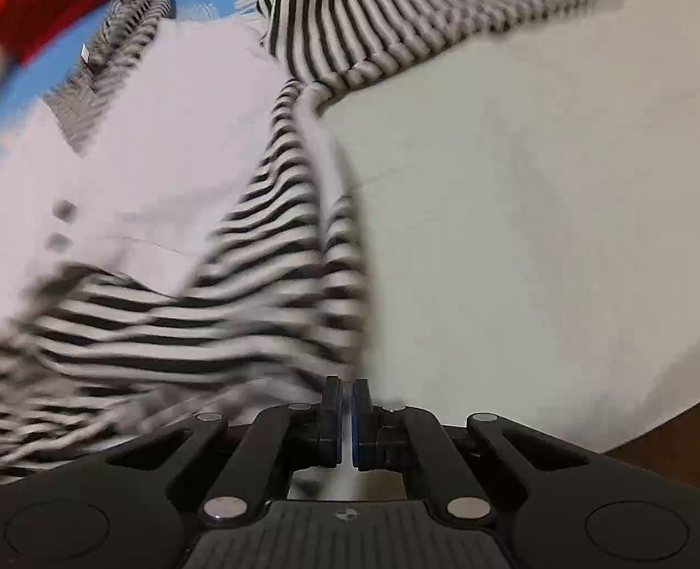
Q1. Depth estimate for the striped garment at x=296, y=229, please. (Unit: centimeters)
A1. 23.2 centimeters.

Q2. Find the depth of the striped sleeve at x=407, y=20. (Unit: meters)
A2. 0.311 meters.

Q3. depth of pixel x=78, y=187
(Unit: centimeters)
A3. 32.4 centimeters.

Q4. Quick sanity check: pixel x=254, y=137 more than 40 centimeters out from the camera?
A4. No.

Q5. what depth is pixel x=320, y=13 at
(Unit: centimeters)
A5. 34.3 centimeters.

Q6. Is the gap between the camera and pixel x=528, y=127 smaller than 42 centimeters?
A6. Yes.

